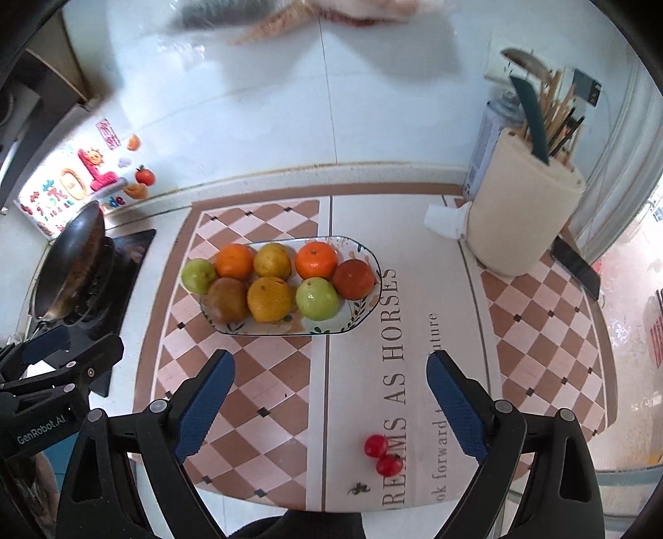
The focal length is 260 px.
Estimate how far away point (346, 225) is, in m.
0.441
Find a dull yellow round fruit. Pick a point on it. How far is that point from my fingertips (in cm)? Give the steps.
Where the fingertips would meet: at (332, 351), depth ≈ 12.9 cm
Dull yellow round fruit: at (270, 294), depth ≈ 31.3 cm
Forward = object depth - fingertip depth = 31.3 - 12.9 = 18.4 cm
Right of the fingertips ≈ -7.6 cm
Down from the fingertips ≈ -2.0 cm
Distance = √(forward² + right² + down²) = √(18.4² + (-7.6)² + (-2.0)²) = 20.0 cm
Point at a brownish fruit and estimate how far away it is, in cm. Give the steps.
Location: (353, 279)
Edges: (344, 261), (362, 298)
Span in pixels = √((362 - 344)² + (298 - 261)²) = 41 px
True span ≈ 5.3 cm
Distance from the camera = focal length · true span / span in pixels = 260 · 5.3 / 41 = 33.6 cm
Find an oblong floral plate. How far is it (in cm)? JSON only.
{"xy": [351, 313], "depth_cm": 34.6}
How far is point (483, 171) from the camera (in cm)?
35.9
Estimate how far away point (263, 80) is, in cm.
30.3
